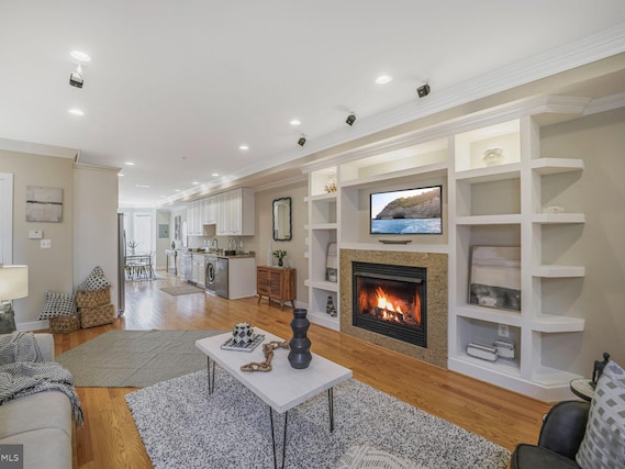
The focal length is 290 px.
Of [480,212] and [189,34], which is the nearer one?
[189,34]

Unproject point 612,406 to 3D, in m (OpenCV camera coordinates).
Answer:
(1.10, 0.64, 1.12)

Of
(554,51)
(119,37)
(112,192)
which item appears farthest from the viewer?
(112,192)

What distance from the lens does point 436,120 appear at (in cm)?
283

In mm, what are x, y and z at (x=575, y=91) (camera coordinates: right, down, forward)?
(1914, -1046, 2219)

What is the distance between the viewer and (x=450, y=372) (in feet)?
9.41

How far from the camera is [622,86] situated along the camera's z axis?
7.05 ft

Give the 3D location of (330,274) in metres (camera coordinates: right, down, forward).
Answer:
(0.26, 0.62, 4.54)

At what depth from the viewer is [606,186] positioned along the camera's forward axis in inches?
93.3

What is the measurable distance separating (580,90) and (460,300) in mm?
1915

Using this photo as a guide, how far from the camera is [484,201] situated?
297 centimetres

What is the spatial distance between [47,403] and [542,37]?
3.77m

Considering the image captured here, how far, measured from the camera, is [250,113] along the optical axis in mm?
3068

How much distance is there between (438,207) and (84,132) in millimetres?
4363

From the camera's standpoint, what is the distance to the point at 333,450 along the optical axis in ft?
5.83

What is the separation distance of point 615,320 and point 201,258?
7172mm

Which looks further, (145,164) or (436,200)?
(145,164)

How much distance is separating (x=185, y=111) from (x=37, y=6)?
4.70 ft

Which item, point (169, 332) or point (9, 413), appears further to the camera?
point (169, 332)

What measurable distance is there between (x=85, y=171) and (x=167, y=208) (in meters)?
6.85

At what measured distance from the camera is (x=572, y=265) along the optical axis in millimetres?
2512

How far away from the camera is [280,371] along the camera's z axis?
1.86 meters

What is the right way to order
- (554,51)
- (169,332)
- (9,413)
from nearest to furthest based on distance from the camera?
(9,413)
(554,51)
(169,332)
